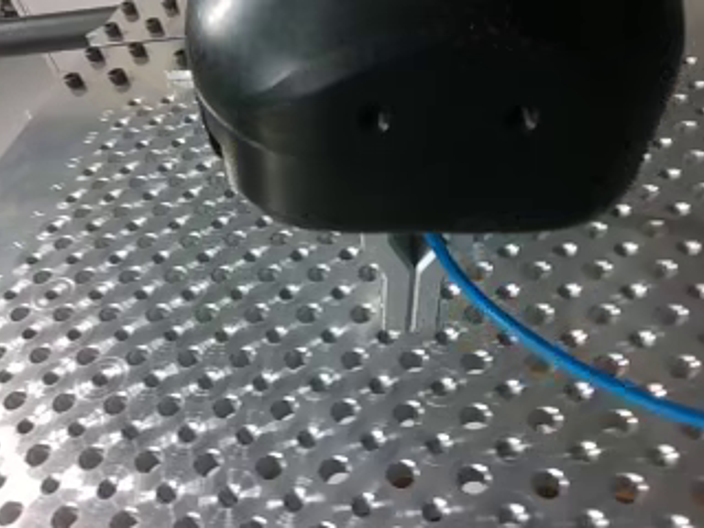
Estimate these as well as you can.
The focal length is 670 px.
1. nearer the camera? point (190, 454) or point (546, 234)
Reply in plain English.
In the comparison between point (190, 454) and point (546, 234), the closer to the camera is point (190, 454).
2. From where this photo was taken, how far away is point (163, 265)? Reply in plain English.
Point (163, 265) sits 275 millimeters from the camera.
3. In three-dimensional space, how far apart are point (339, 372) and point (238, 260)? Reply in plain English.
Measured in 3D, the distance from point (339, 372) to point (238, 260) is 74 millimeters.
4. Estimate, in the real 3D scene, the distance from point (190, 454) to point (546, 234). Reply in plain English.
The distance from point (190, 454) to point (546, 234) is 147 millimeters.
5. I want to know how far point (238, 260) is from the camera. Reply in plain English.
The z-distance from the camera to point (238, 260) is 269 millimeters.
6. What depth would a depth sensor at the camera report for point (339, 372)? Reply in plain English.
The depth at point (339, 372) is 221 millimeters.
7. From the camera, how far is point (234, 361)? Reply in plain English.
The camera is separated from point (234, 361) by 234 millimeters.
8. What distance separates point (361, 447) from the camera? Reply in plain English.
The distance from the camera to point (361, 447) comes out to 200 millimeters.
